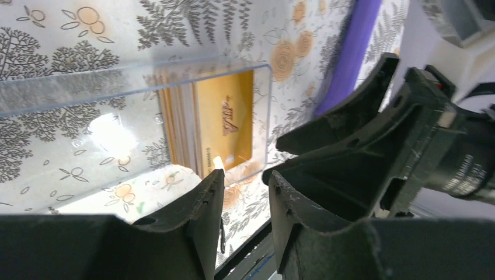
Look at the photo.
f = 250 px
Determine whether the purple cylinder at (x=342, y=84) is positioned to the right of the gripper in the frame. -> Yes.
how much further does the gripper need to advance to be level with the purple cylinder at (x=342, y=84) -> 0.208 meters.
